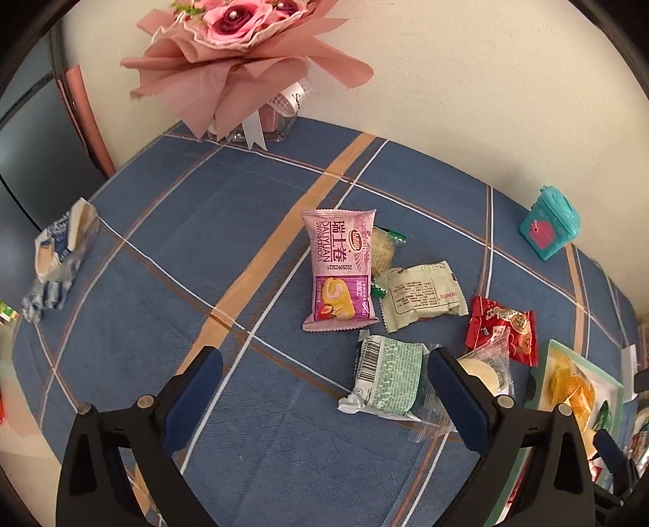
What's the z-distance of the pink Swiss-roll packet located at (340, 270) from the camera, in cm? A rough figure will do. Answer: It's roughly 19 centimeters from the lens.
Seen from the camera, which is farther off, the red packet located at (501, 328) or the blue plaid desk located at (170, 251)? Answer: It's the blue plaid desk.
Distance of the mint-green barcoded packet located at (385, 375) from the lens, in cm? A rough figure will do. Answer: Somewhere near 17 centimeters.
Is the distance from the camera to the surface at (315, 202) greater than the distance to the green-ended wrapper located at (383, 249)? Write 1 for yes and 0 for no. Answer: 1
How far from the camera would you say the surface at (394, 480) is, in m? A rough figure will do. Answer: It's roughly 0.15 meters from the lens.
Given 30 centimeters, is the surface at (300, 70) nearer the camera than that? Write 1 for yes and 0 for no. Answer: 1
